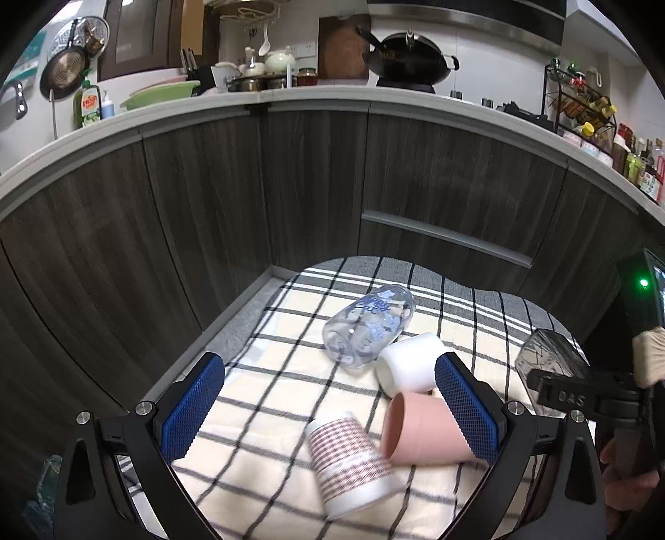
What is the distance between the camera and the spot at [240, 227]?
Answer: Approximately 85.3 cm.
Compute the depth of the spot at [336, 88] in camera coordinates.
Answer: Looks like 55.9 cm.
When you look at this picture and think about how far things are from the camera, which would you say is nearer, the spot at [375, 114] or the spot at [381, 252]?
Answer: It looks like the spot at [375, 114] is nearer.
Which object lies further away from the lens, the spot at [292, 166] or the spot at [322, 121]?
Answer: The spot at [292, 166] is the farther one.
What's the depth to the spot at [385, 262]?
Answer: Close to 48.2 cm.
